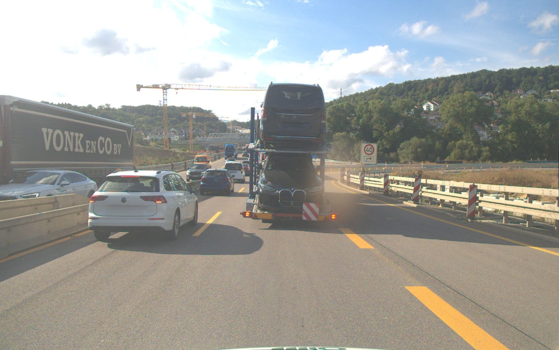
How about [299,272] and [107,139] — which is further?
[107,139]

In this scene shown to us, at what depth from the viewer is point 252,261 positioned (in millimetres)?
8024

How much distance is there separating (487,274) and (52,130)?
19.1m

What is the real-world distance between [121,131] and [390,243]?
23.0 meters

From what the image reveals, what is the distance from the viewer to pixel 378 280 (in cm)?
682

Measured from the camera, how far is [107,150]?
26.8m

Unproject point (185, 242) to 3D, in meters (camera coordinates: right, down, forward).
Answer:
(-2.05, 1.40, 9.80)

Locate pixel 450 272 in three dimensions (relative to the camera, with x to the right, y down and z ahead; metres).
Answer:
(2.59, 1.48, 7.31)

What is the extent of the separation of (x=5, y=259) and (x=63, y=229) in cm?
246

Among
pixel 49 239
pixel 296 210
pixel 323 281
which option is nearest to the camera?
pixel 323 281

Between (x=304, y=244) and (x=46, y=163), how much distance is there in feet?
48.8

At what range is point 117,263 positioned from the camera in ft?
25.8

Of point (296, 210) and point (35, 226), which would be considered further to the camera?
point (296, 210)

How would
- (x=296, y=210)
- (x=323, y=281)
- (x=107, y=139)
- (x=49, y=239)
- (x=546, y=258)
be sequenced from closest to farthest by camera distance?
(x=323, y=281) < (x=546, y=258) < (x=49, y=239) < (x=296, y=210) < (x=107, y=139)

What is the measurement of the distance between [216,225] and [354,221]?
13.8 feet

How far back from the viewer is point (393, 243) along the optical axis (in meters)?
10.1

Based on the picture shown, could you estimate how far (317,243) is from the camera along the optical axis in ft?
33.1

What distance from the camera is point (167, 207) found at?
9.35 meters

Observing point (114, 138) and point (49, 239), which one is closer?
point (49, 239)

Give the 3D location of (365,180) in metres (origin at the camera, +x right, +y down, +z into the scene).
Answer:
(5.75, 0.60, 33.33)

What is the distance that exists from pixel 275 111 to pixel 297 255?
5.15 metres

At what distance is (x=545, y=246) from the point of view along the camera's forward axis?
1021 cm

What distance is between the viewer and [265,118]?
12.9 m
